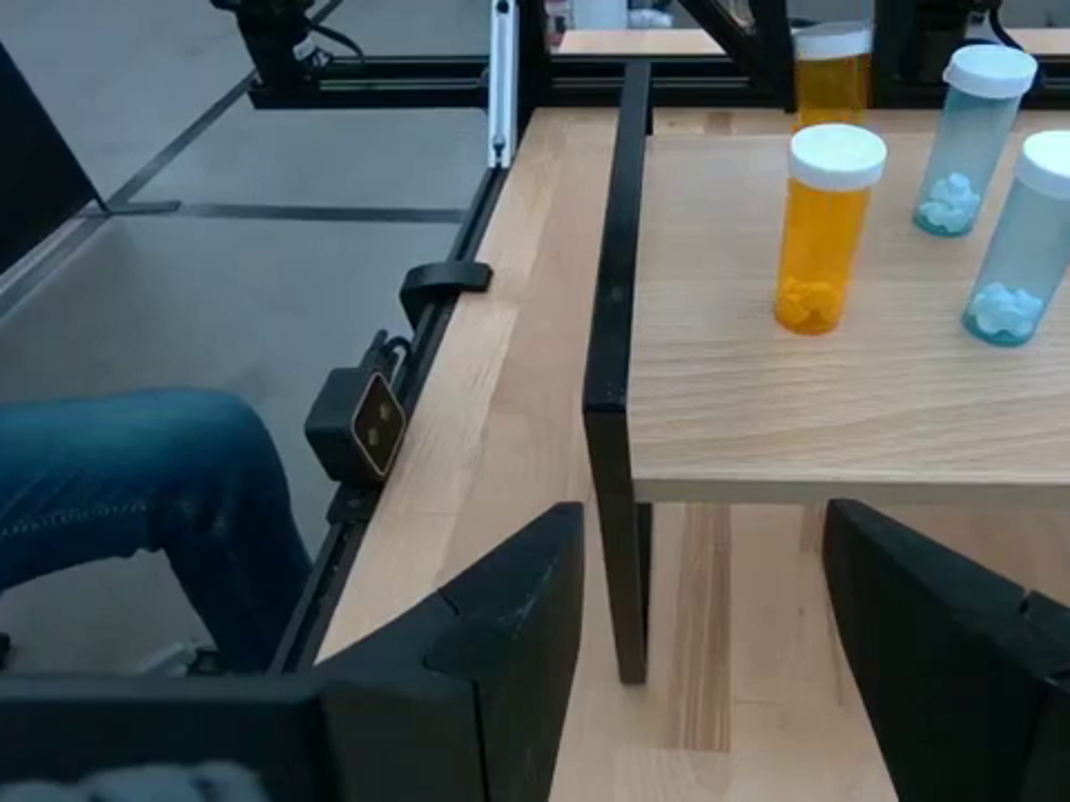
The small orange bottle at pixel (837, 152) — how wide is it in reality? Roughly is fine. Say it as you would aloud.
two centimetres
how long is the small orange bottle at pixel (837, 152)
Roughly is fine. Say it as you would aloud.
six centimetres
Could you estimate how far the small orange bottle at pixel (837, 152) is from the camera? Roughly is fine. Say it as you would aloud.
twenty centimetres
